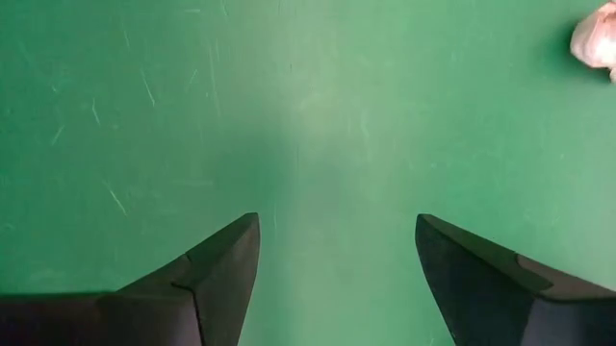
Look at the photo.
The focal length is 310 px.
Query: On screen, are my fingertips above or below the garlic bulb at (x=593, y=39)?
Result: below
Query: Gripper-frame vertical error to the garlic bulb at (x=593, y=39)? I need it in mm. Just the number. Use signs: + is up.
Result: +68
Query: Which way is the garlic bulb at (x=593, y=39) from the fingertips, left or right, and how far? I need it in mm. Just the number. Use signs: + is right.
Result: +190
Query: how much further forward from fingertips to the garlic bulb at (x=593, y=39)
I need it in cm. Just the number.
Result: 14.3
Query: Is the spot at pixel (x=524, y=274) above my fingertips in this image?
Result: no
